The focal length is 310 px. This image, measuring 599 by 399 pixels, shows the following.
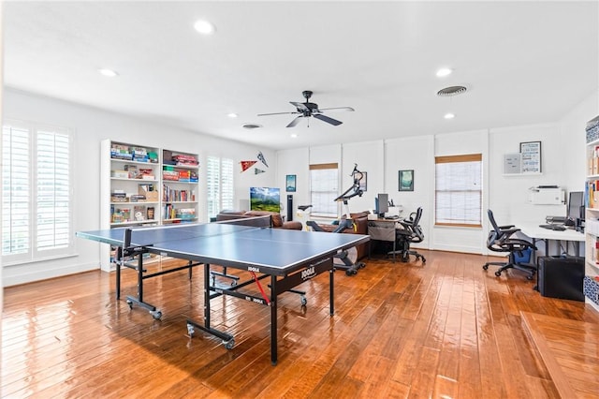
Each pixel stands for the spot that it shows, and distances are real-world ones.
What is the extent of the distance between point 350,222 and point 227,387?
315 cm

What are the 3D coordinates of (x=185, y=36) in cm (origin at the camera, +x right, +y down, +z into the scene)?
(-103, -148, 278)

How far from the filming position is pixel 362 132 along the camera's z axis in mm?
6582

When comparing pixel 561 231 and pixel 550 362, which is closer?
pixel 550 362

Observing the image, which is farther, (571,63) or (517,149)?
(517,149)

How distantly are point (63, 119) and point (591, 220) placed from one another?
23.1 ft

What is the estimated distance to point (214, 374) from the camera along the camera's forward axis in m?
2.28

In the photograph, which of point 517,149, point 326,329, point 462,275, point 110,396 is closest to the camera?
point 110,396

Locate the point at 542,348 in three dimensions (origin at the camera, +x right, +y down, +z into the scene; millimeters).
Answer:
(1978, 1216, 2492)

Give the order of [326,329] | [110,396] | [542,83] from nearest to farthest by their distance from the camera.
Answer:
[110,396]
[326,329]
[542,83]

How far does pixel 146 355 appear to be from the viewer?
98.4 inches

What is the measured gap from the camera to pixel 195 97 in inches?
172

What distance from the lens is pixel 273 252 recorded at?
2.48m

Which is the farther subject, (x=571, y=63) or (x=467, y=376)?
(x=571, y=63)

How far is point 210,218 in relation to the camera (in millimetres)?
6797

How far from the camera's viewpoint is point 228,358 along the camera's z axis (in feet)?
8.13

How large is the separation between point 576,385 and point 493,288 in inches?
86.5

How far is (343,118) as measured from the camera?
17.7 feet

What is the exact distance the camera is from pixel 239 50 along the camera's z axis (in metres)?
3.02

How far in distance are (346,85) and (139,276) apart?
129 inches

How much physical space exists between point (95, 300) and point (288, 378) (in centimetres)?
276

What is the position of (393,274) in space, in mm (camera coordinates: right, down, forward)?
(1466, 1175, 4770)

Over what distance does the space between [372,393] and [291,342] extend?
33.6 inches
